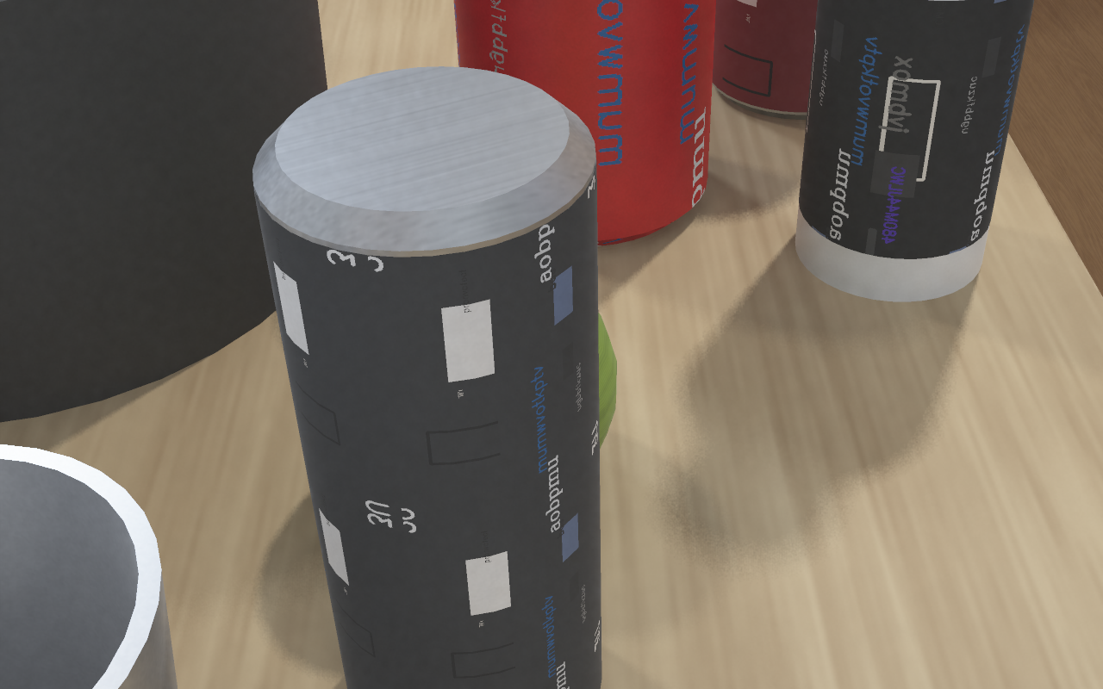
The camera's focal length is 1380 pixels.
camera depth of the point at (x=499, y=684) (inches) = 10
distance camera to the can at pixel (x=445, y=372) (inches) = 8
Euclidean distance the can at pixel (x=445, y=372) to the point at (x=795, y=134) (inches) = 12
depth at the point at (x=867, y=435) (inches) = 14
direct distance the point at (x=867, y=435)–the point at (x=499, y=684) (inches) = 6
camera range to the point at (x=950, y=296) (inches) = 16
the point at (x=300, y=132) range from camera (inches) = 8
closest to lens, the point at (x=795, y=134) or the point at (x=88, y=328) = point at (x=88, y=328)
